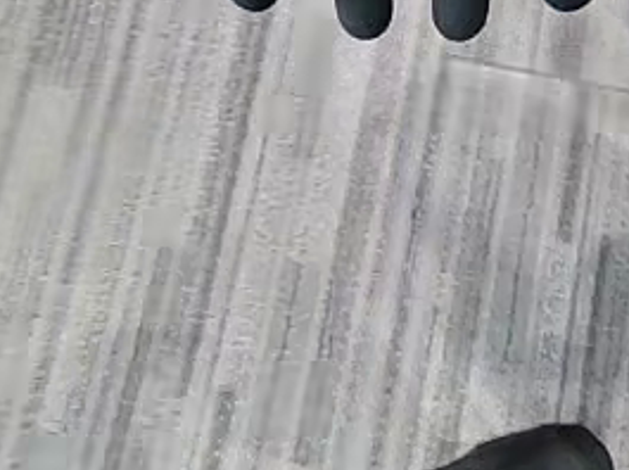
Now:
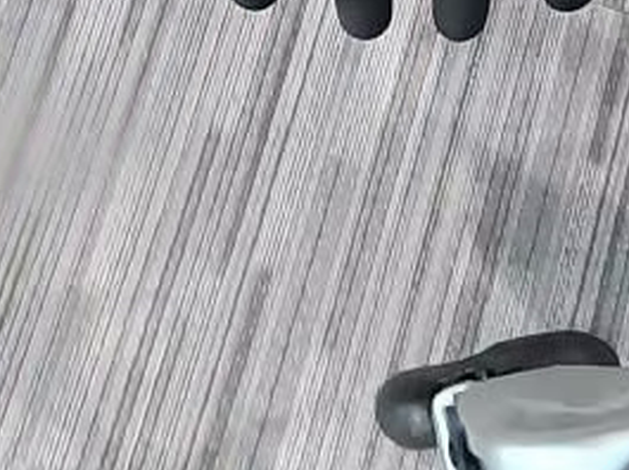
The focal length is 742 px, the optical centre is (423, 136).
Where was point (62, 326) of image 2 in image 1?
[21, 466]
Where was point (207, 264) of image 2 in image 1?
[167, 386]
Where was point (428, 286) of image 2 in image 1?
[401, 389]
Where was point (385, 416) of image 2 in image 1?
out of view
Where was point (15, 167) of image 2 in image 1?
out of view
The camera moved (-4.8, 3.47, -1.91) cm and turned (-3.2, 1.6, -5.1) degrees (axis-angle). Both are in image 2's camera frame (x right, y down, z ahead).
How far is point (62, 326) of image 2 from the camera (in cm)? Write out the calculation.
In image 1: (21, 466)
Lens distortion: small
Corrected for the turn = (21, 466) rotated by (3.2, -1.6, 5.1) degrees = (-23, 385)
Disparity in x = -23 - 62 = -85 px
Pixels from centre = -23 - 423 = -446 px
Depth = (focal length * move right - pixels from centre * move ahead) / disparity = (742 * (-4.8) - (-446) * (-1.91)) / (-85) = (-3561.6 - 851.86) / (-85) = -4413.46 / (-85) = 51.9 cm
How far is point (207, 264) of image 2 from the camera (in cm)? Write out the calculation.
In image 1: (167, 386)
Lens distortion: small
Corrected for the turn = (167, 386) rotated by (3.2, -1.6, 5.1) degrees = (129, 319)
Disparity in x = 129 - 207 = -78 px
Pixels from centre = 129 - 423 = -294 px
Depth = (focal length * move right - pixels from centre * move ahead) / disparity = (742 * (-4.8) - (-294) * (-1.91)) / (-78) = (-3561.6 - 561.54) / (-78) = -4123.14 / (-78) = 52.9 cm
